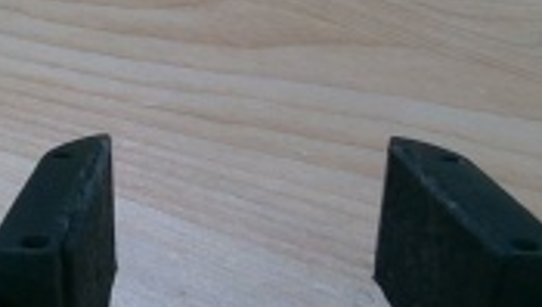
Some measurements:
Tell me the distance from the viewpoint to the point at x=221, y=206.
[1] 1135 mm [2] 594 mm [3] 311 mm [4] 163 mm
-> 4
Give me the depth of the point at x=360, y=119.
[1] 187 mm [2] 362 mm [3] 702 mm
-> 1
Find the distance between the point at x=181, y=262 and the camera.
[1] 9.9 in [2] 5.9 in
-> 2
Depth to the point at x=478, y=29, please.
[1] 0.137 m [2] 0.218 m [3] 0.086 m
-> 2
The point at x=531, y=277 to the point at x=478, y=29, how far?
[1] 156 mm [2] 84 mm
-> 1
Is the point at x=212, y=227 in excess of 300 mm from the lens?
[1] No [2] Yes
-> 1
